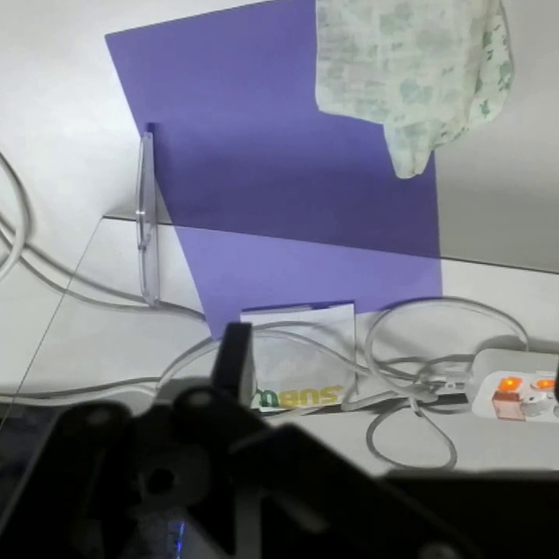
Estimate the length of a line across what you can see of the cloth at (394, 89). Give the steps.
Actual size: about 16.5 cm
Opposite edges: (316, 89), (509, 89)
Size in the image = 509 - 316 = 193 px
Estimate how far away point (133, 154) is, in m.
0.52
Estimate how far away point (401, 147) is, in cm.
49.5
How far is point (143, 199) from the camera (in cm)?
49.9
